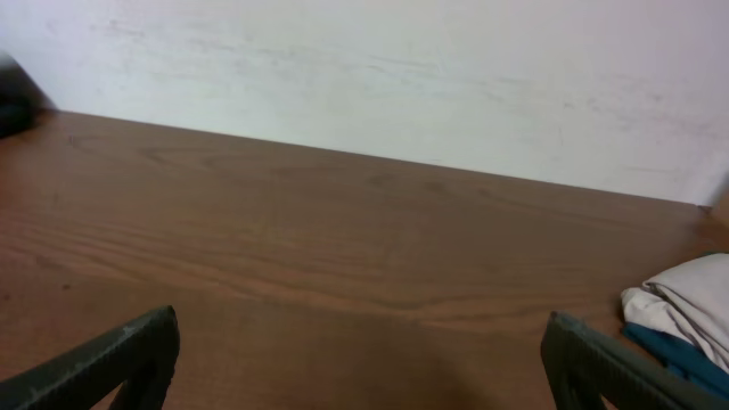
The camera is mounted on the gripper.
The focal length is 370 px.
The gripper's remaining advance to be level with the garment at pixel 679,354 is 0.155 m.
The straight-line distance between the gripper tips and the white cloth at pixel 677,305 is 0.359 m.
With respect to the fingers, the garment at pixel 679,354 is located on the right.
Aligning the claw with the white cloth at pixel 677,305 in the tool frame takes 0.274 m right and 0.142 m down.
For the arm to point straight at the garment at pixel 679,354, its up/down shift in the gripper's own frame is 0.170 m down.
